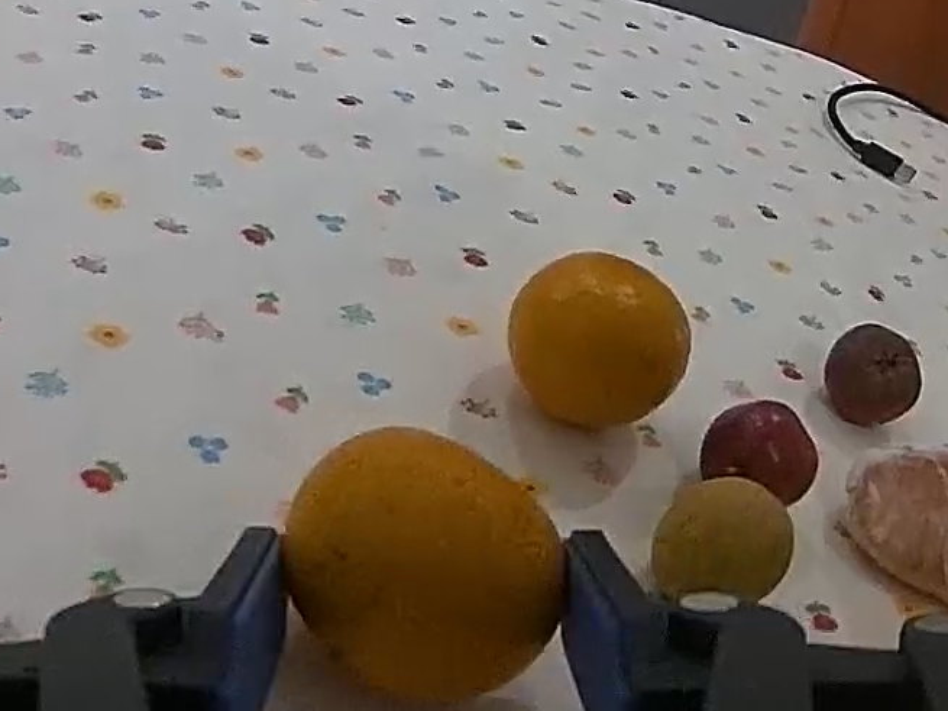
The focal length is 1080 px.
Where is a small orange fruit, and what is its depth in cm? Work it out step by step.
Location: (597, 335)
Opposite edges: (508, 340), (689, 340)
Size in pixels = 689 − 508 = 181 px
Real size ≈ 3.8 cm
Depth = focal length × real size ÷ size in pixels = 1080 × 3.8 ÷ 181 = 22.7 cm
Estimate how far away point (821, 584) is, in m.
0.211
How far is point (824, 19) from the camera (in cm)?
54.9
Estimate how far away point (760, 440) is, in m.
0.214
